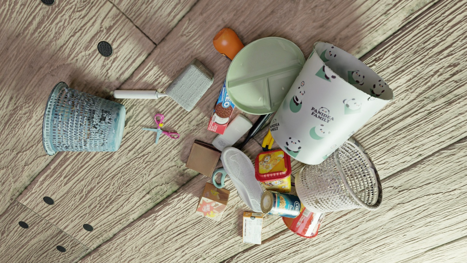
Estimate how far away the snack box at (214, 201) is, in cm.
121.6
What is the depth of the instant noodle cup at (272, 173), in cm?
109.2
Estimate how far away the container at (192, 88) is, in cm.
95.8
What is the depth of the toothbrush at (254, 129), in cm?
106.0
